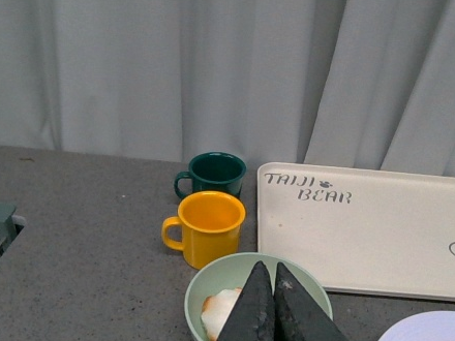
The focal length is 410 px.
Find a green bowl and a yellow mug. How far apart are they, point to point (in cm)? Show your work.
Green bowl: pixel (230, 272), depth ≈ 43.2 cm
Yellow mug: pixel (211, 216), depth ≈ 51.0 cm
Offset in the image plane ≈ 6.0 cm
Depth offset = 51.0 − 43.2 = 7.8 cm
Total distance = √(offset in the image plane² + depth offset²) = √(6.0² + 7.8²) = 9.8 cm
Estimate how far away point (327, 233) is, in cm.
56.4
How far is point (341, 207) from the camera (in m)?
0.617
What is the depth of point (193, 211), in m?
0.498
